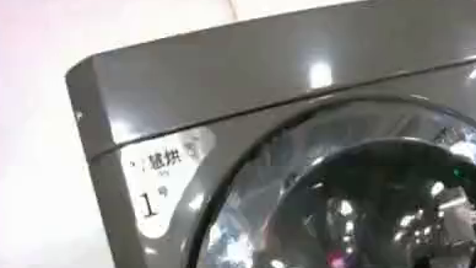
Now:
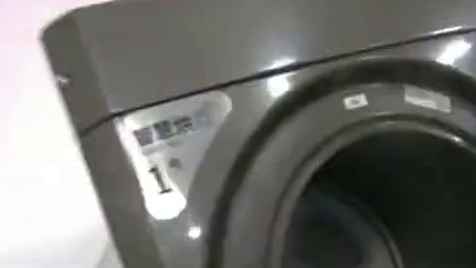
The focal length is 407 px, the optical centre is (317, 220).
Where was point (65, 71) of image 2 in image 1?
[81, 108]
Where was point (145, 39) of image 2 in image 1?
[147, 80]
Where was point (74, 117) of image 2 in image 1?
[85, 147]
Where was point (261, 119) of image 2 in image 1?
[242, 152]
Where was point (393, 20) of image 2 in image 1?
[380, 56]
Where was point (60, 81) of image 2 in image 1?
[77, 116]
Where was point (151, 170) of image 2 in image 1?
[142, 195]
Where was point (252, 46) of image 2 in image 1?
[240, 84]
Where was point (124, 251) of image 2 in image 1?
[118, 262]
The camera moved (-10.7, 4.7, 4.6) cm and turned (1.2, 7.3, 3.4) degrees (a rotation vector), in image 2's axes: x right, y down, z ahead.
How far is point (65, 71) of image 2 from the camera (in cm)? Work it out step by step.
Same point in image 1: (81, 108)
Lens distortion: small
Without the rotation = (81, 108) rotated by (-1.2, -7.3, -3.4) degrees = (1, 124)
Disparity in x = 1 - 65 = -64 px
Pixels from centre = 1 - 317 = -316 px
Depth = (focal length · move right - pixels from centre · move ahead) / disparity = (407 · (-10.7) - (-316) · 4.6) / (-64) = (-4354.9 - (-1453.6)) / (-64) = -2901.3 / (-64) = 45.3 cm
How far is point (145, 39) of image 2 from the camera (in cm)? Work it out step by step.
Same point in image 1: (147, 80)
Lens distortion: small
Without the rotation = (147, 80) rotated by (-1.2, -7.3, -3.4) degrees = (75, 93)
Disparity in x = 75 - 145 = -70 px
Pixels from centre = 75 - 317 = -242 px
Depth = (focal length · move right - pixels from centre · move ahead) / disparity = (407 · (-10.7) - (-242) · 4.6) / (-70) = (-4354.9 - (-1113.2)) / (-70) = -3241.7 / (-70) = 46.3 cm
